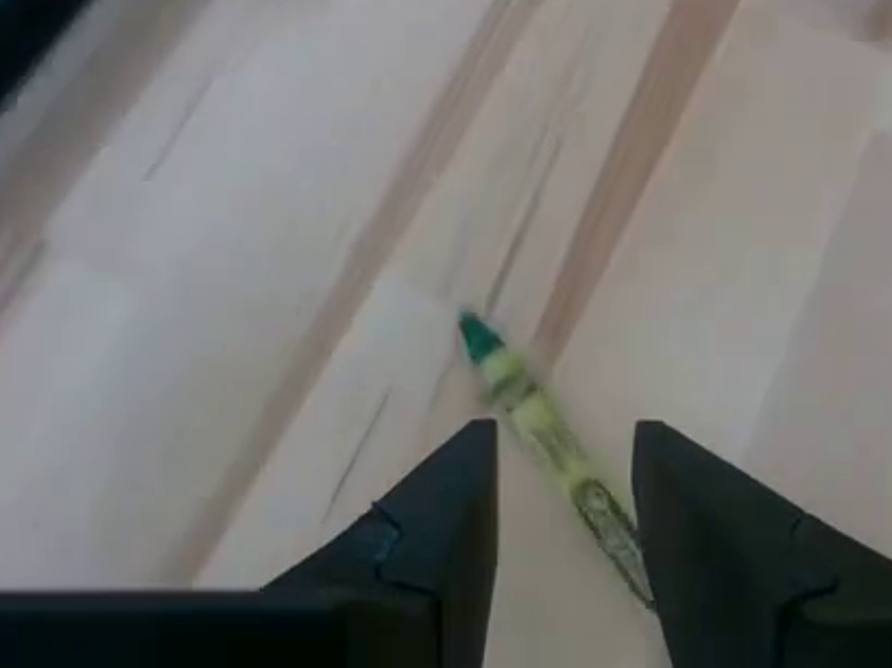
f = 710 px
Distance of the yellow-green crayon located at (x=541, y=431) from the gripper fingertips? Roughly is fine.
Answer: 0.04 m
